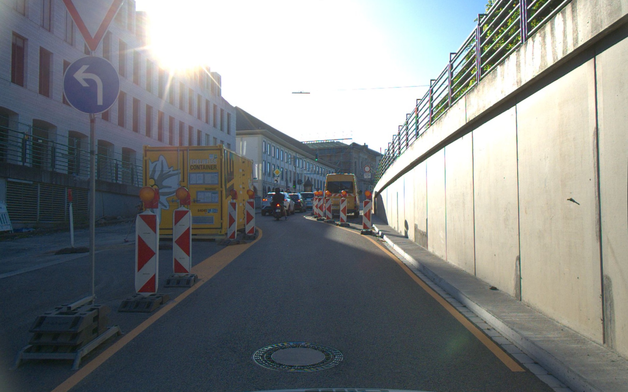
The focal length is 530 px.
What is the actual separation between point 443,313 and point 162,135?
146ft

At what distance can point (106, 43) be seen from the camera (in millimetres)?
5635

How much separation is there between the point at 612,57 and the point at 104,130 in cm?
3705

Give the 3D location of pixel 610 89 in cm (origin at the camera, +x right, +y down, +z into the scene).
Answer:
(264, -89, 479)

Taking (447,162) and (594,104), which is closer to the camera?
(594,104)

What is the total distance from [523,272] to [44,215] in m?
19.2

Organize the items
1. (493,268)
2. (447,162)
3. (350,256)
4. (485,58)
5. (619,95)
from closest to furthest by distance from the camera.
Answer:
1. (619,95)
2. (493,268)
3. (485,58)
4. (447,162)
5. (350,256)

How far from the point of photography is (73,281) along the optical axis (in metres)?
8.89

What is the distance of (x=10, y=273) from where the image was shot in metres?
9.76

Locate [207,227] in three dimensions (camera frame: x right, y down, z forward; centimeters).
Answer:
(-336, 100, 1593)

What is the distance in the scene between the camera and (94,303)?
7.21 metres

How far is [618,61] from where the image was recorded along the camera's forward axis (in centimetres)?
468

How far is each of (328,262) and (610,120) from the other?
7.47 metres

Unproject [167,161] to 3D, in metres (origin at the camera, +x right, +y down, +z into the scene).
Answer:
(-4.59, -0.92, 16.05)

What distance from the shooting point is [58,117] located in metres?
31.6

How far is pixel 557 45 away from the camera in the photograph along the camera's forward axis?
569cm

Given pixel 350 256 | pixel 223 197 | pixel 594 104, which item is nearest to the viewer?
pixel 594 104

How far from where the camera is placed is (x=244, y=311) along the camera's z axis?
683 cm

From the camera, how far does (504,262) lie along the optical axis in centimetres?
757

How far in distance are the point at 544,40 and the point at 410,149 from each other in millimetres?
9236

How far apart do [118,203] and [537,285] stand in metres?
24.8

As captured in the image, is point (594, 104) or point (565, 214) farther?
point (565, 214)

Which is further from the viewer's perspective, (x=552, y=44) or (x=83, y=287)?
(x=83, y=287)
